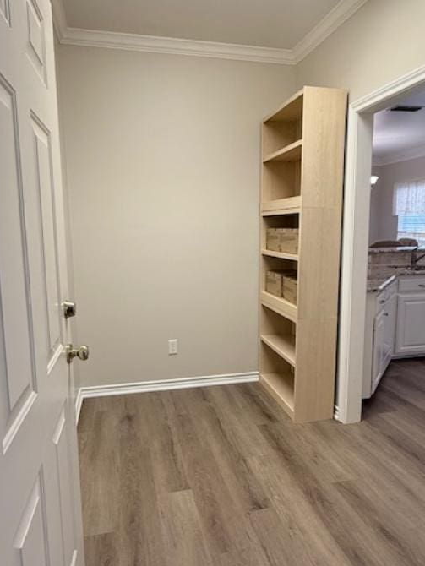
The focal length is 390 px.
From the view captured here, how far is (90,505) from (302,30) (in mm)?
3200

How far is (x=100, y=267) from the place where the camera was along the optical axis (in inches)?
116

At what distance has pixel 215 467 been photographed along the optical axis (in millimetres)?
2200

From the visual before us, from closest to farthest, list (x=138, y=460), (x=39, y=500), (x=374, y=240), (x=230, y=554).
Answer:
(x=39, y=500)
(x=230, y=554)
(x=138, y=460)
(x=374, y=240)

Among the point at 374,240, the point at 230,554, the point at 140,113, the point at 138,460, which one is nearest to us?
the point at 230,554

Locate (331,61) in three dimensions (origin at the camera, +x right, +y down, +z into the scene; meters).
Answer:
(0.81, -1.50, 2.62)

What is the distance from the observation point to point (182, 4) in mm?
2343

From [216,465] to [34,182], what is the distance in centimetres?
187

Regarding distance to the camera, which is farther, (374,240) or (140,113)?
(374,240)

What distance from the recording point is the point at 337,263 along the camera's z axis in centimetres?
261

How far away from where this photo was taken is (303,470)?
218 centimetres

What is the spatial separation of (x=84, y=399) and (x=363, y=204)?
249cm

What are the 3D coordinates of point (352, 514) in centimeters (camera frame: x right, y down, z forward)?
(66, 109, 185)

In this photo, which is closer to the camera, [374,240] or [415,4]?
[415,4]

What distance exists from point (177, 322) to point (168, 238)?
682mm

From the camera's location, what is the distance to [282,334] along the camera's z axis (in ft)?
11.0

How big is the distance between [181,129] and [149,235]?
0.85 meters

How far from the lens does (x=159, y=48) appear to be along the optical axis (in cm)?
281

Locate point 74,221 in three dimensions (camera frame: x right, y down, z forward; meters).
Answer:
(-1.02, -0.45, 2.85)

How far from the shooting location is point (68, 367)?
52.7 inches

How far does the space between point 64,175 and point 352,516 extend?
2.72 metres

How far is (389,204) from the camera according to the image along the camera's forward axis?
746 centimetres
